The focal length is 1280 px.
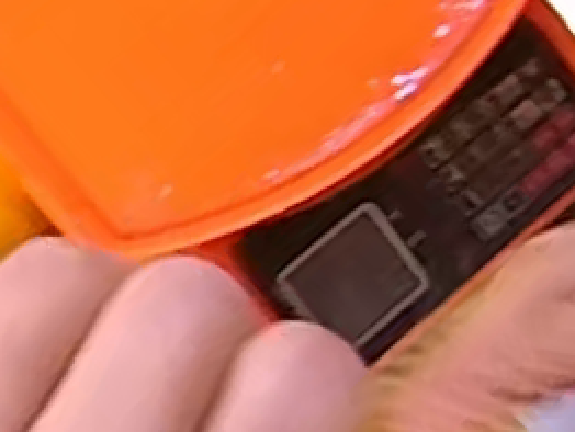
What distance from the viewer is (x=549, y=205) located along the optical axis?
0.674m

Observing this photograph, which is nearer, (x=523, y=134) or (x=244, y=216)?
(x=244, y=216)

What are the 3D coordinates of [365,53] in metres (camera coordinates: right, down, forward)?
(0.037, -0.078, 0.616)

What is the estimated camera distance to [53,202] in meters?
0.600

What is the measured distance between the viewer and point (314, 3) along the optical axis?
631 millimetres

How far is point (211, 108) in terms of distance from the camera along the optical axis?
2.024ft

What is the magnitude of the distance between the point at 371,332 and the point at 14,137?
0.636 ft

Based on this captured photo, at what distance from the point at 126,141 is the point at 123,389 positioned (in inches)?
17.32

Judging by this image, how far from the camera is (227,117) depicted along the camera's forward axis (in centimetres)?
61.3

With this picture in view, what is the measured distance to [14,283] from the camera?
0.191 m

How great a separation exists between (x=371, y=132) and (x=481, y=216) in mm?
98

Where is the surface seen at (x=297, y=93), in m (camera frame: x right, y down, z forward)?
(0.005, -0.058, 0.612)

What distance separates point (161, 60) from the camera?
63.1 cm

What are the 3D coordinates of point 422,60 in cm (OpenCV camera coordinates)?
(6.4, -7.4, 60.7)

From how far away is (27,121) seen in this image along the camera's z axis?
24.40 inches

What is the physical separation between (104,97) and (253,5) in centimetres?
8.5

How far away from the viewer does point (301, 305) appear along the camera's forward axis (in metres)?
0.628

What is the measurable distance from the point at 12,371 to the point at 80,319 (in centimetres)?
1.2
